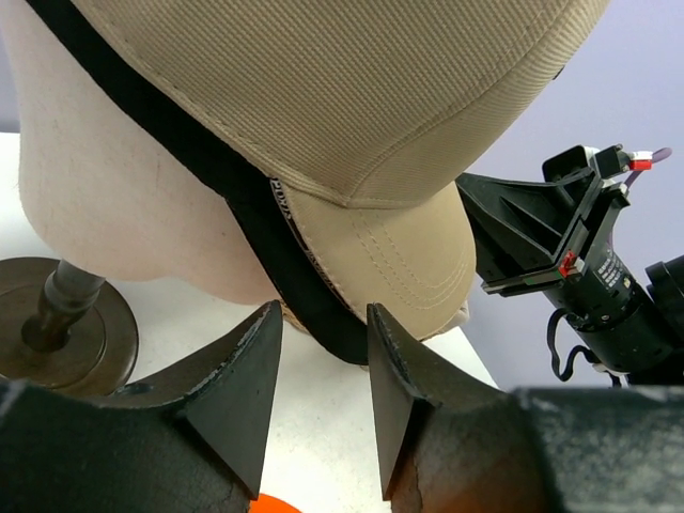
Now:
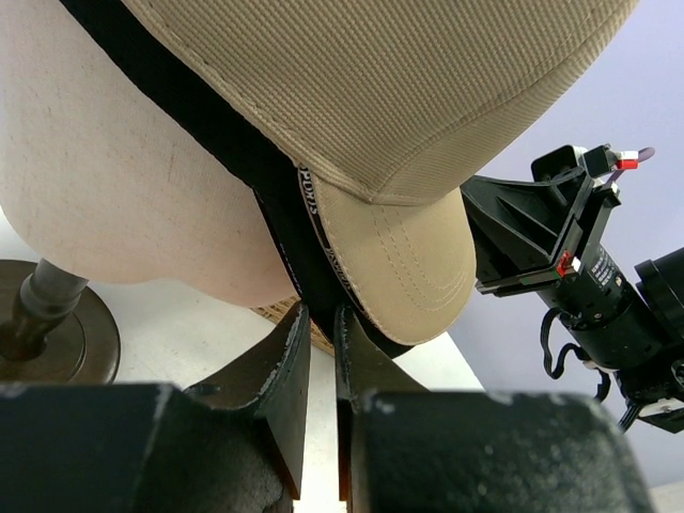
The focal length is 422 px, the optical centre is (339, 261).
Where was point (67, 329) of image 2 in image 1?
[89, 323]
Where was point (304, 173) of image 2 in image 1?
[274, 182]
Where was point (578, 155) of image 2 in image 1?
[589, 155]
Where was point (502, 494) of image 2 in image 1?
on the gripper
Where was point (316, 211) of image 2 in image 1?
[290, 216]
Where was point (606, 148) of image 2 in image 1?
[618, 148]
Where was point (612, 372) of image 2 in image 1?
[624, 375]
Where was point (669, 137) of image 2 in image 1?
out of view
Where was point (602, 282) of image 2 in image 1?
[609, 283]
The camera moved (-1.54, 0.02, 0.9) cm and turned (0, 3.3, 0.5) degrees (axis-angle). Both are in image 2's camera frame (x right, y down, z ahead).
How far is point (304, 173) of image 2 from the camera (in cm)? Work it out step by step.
In image 1: (274, 182)
Lens distortion: small
Without the rotation = (274, 182) rotated by (0, -3.3, -0.5) degrees = (248, 182)
Disparity in x = 248 - 304 = -56 px
Pixels from centre = 248 - 339 = -91 px
Depth = (focal length · move right - pixels from centre · move ahead) / disparity = (422 · (-1.54) - (-91) · 0.9) / (-56) = (-649.88 - (-81.9)) / (-56) = -567.98 / (-56) = 10.1 cm
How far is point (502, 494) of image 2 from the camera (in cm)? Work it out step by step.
In image 1: it moves with the camera, so can't triangulate
Depth ≈ 2.9 cm
